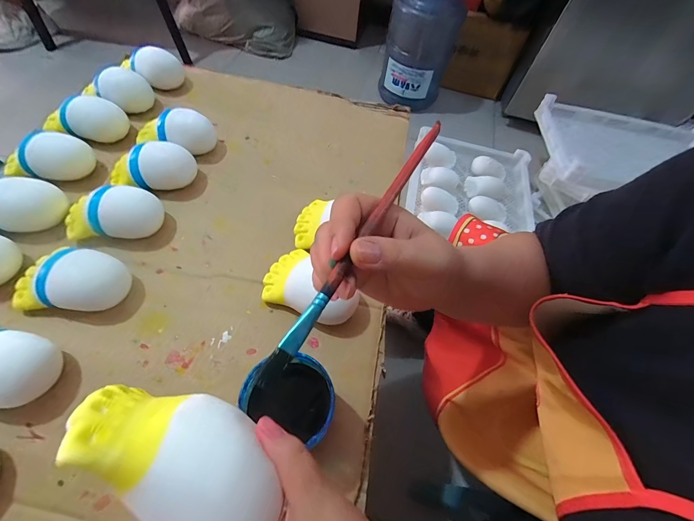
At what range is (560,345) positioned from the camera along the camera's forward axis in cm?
28.6

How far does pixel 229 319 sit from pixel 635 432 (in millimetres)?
382

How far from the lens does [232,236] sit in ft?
1.48

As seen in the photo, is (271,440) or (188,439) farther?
(271,440)

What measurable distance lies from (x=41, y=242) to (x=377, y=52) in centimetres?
159.3

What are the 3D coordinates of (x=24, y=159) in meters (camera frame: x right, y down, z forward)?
(-0.456, -0.143, 0.443)

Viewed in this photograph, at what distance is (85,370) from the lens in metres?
0.34

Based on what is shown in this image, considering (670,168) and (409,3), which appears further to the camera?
(409,3)

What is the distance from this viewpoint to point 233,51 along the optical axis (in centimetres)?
151.5

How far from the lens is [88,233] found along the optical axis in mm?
405

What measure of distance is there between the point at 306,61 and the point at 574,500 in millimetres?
1818

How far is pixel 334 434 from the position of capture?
1.094ft

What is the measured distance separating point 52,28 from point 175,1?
53.2 cm

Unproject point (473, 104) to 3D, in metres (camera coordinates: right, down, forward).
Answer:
(0.580, -0.713, 1.435)

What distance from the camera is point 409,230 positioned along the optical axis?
0.20 m

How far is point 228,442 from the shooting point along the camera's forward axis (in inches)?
6.75

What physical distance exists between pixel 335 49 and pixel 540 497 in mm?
1756

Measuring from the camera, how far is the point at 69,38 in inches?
54.48

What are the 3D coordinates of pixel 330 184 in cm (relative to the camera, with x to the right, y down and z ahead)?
(-2.7, -12.5, 51.3)

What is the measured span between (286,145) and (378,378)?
0.41 m

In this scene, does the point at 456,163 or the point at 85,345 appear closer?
the point at 85,345

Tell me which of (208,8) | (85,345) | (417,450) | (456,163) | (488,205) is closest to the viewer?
(85,345)

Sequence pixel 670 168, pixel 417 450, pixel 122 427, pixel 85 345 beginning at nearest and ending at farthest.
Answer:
1. pixel 122 427
2. pixel 670 168
3. pixel 85 345
4. pixel 417 450
